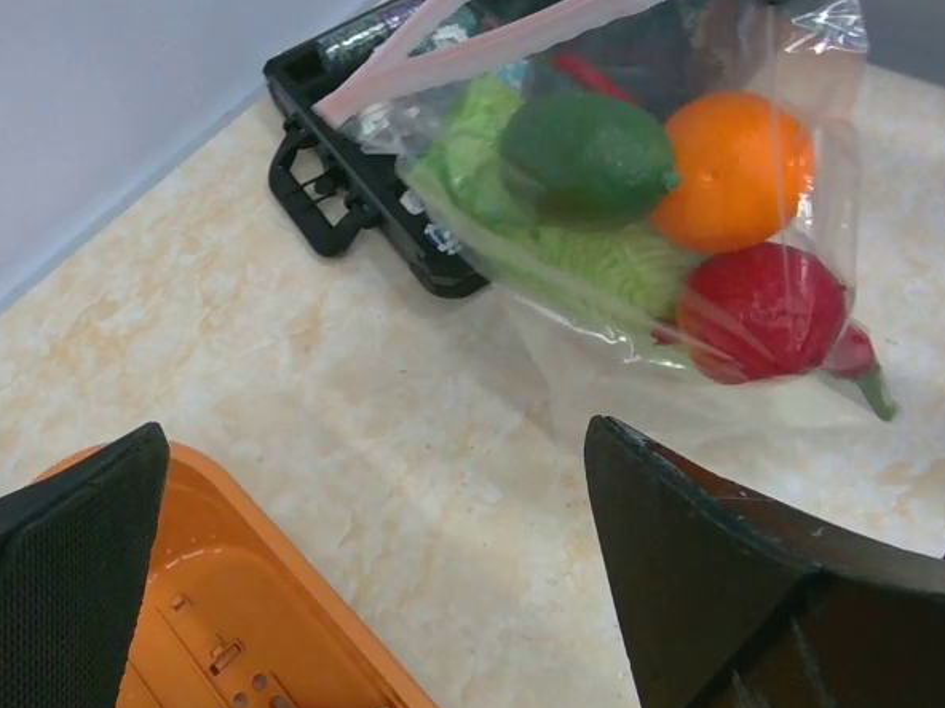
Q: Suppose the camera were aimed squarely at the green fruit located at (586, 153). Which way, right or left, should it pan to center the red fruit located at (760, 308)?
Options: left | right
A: right
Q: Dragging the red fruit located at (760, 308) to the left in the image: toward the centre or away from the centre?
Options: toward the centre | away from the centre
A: toward the centre
